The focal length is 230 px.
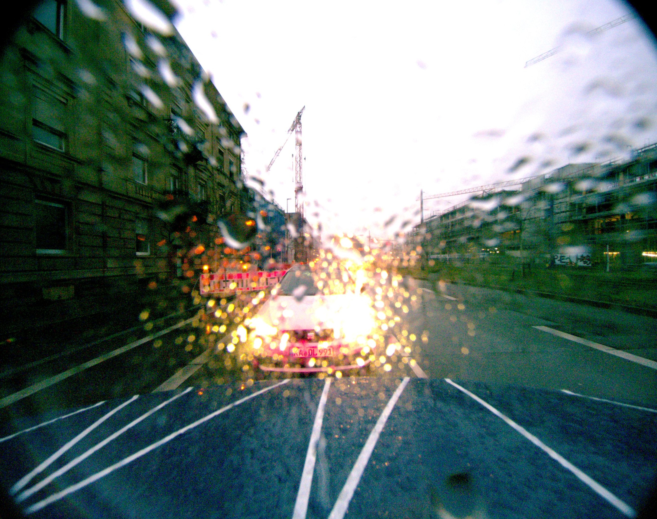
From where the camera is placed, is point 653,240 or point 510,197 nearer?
point 653,240

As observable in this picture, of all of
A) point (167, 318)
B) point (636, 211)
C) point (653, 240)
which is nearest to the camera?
point (167, 318)

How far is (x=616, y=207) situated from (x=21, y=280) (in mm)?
64600

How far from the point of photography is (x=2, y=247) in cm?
665

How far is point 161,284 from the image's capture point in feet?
40.9

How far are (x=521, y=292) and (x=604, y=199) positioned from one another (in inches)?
2195

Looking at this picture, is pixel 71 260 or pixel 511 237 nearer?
pixel 71 260

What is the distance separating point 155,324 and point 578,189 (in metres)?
67.5

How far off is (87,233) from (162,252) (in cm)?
398

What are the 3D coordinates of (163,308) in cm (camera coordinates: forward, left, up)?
(827, 597, -166)

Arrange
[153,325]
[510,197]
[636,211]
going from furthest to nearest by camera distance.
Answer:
[510,197] > [636,211] > [153,325]

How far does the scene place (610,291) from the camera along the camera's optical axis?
33.5 ft

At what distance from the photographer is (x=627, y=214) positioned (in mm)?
37918

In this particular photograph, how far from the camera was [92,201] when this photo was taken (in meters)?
9.12

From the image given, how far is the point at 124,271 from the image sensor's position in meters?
10.4

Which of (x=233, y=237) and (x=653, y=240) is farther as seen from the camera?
(x=653, y=240)

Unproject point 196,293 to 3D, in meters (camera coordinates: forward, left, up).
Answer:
(10.60, 6.10, -1.45)

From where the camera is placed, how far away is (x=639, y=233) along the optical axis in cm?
3469

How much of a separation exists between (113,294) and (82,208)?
3.56 m

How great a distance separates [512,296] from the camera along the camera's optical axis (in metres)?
8.74

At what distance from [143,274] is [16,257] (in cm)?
458

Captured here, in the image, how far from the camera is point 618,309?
609 cm

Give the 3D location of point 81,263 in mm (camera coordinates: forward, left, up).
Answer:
(8704, 9379, -61)
